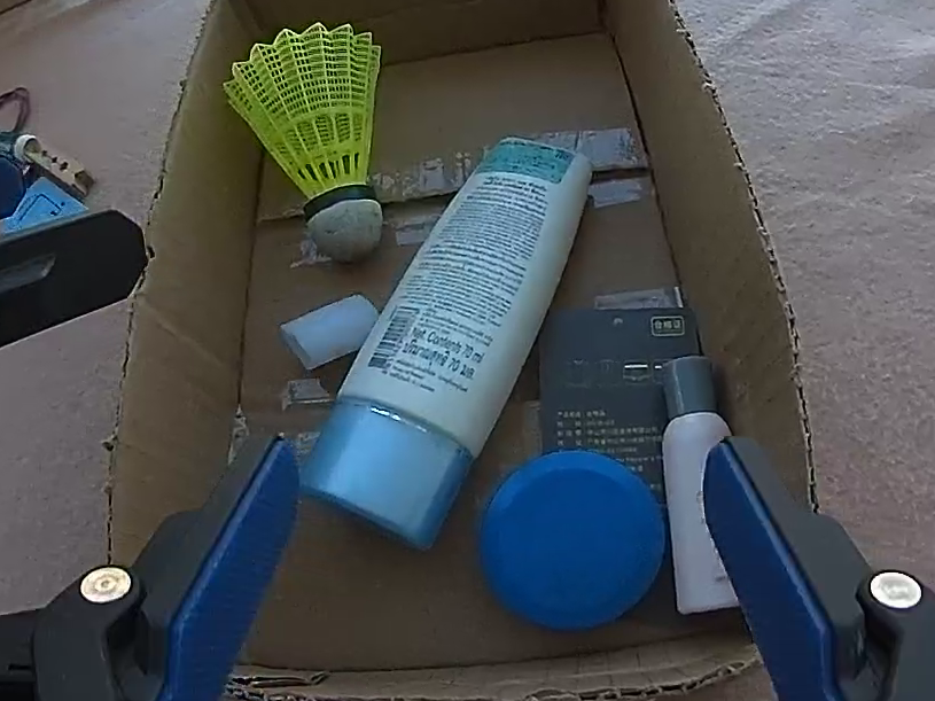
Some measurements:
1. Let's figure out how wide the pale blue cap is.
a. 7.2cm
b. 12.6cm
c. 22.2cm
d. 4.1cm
d.
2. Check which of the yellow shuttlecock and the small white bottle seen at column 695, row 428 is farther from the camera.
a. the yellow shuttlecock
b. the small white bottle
a.
